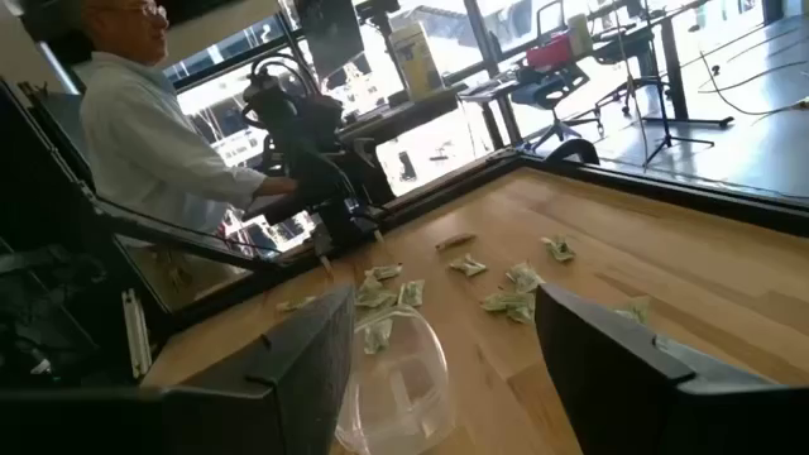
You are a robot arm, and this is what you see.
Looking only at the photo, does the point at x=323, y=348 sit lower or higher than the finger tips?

lower

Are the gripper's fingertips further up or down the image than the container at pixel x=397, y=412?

up

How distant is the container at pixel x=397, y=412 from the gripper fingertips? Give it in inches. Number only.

10.7

